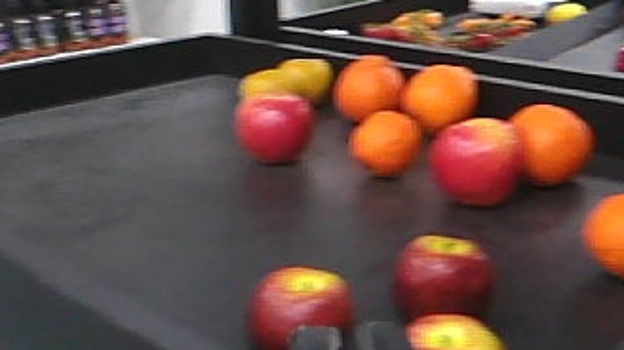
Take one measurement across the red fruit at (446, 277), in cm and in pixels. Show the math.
Physical span ≈ 7.2 cm
Endpoints: (396, 277), (493, 277)
Span in pixels = 493 - 396 = 97 px
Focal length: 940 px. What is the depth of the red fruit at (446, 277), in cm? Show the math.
Depth = focal length · physical span / span in pixels = 940 · 7.2 / 97 = 69.8 cm
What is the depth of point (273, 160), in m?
1.153
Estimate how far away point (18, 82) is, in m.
1.470
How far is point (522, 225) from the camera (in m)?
0.948
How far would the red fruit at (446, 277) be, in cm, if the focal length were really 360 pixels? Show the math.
Depth = focal length · physical span / span in pixels = 360 · 7.2 / 97 = 26.7 cm
